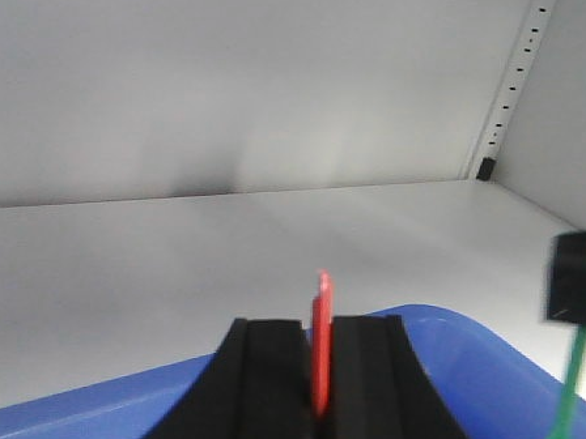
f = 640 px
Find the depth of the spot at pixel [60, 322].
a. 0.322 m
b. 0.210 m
a.
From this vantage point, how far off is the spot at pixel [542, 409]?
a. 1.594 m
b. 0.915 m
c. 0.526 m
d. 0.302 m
d.
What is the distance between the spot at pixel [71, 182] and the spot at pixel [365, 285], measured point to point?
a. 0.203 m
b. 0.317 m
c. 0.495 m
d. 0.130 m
a.
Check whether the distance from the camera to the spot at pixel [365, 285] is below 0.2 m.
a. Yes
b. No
b.
